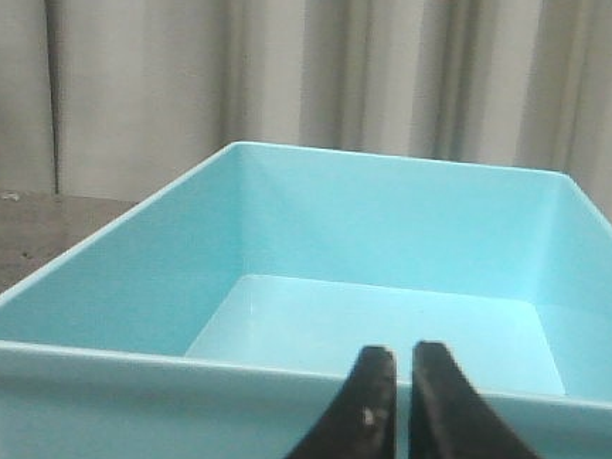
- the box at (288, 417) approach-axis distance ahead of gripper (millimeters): 76
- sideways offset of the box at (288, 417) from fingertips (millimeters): 32 left
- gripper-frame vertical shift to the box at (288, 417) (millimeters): 52 down
